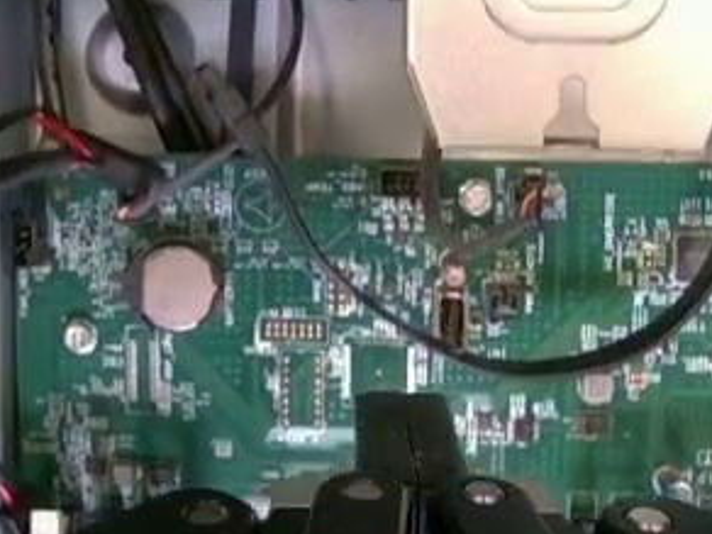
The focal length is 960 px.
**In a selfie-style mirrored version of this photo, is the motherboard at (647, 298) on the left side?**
Yes.

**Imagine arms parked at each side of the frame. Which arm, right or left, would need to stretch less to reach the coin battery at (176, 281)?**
Left.

